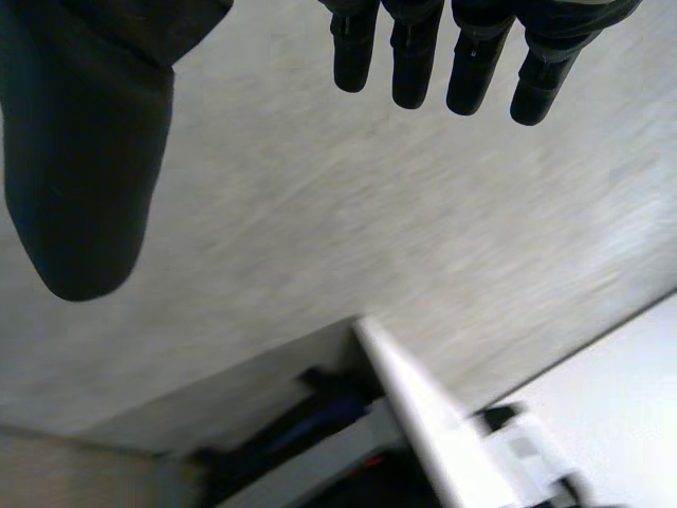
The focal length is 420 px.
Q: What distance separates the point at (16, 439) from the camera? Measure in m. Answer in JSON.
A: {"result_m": 0.980}
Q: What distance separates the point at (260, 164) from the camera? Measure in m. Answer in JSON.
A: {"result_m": 0.759}
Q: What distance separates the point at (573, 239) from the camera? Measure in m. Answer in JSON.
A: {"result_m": 1.251}
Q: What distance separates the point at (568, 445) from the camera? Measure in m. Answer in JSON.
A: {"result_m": 1.557}
